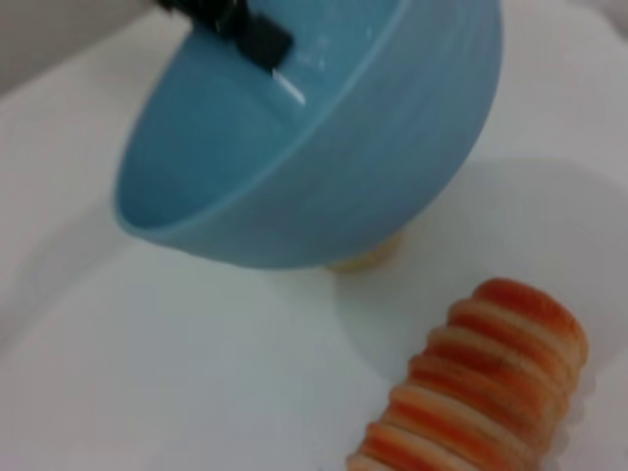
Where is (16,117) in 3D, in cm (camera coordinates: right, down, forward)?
(-28.1, -11.1, 55.4)

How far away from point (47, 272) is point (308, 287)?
0.19 metres

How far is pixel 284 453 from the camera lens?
0.886 ft

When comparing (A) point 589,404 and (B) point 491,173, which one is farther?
(B) point 491,173

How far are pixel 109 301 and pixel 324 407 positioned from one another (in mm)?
161

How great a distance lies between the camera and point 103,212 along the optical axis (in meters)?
0.42

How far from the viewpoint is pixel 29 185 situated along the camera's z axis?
47.3 centimetres

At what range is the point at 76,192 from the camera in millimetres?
450

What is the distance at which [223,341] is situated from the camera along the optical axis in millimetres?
320

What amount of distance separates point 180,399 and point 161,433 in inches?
0.70

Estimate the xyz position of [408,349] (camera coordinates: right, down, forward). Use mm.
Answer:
(43, 55, 288)

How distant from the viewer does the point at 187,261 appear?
0.37 m

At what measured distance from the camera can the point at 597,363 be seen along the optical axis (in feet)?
0.86

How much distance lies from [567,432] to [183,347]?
0.635 ft

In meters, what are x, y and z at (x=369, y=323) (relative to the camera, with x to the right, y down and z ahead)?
(0.025, 0.044, 0.304)

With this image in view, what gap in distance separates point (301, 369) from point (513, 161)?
175 mm

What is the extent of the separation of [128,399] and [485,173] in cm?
23.6

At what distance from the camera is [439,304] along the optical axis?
11.84 inches

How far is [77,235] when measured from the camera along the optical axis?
415mm
